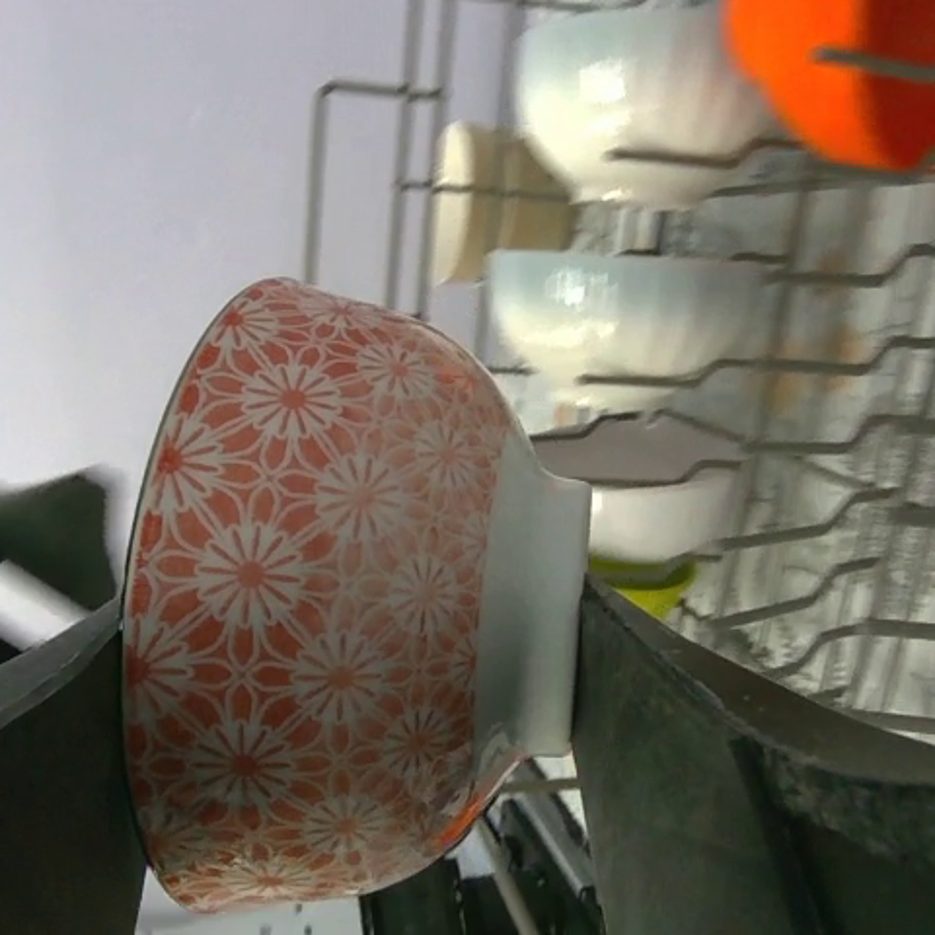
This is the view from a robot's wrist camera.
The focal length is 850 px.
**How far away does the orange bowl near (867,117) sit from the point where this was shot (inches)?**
9.3 in

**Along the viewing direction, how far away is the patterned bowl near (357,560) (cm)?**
10.7 cm

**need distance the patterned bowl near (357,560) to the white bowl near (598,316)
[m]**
0.250 m

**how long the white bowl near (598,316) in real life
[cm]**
10.0 cm

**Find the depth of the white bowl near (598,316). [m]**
0.328 m

